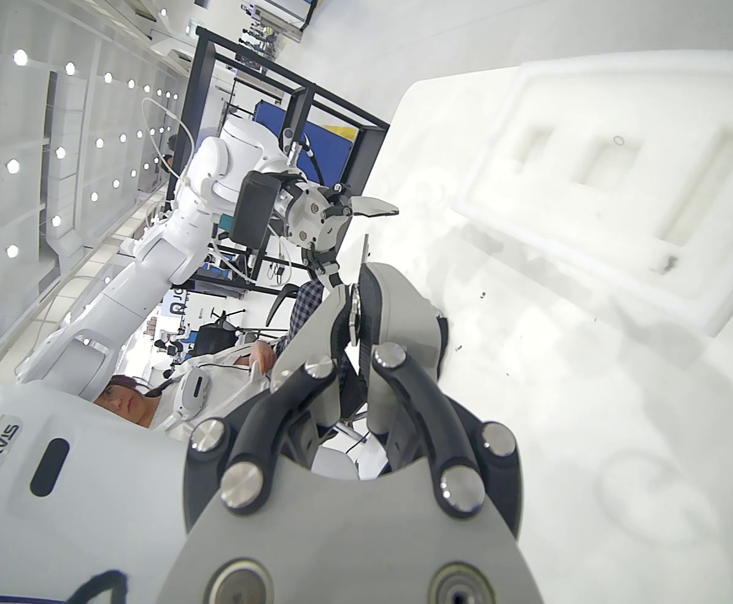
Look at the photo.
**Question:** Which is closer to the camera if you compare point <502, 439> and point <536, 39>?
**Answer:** point <502, 439>

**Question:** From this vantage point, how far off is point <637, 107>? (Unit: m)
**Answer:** 0.241

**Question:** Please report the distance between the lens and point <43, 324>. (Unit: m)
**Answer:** 3.525

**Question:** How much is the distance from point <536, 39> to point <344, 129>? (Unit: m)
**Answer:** 1.686

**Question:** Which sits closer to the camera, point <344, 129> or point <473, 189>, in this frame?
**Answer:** point <473, 189>

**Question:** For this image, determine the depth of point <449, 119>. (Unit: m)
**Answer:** 0.500

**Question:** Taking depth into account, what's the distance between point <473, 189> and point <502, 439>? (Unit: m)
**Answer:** 0.386

